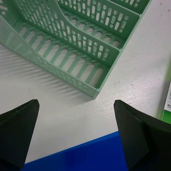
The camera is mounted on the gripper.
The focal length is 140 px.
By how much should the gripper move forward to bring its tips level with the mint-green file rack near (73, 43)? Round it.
~7 inches

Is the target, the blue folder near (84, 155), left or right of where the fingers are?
right

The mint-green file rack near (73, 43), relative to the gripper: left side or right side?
left

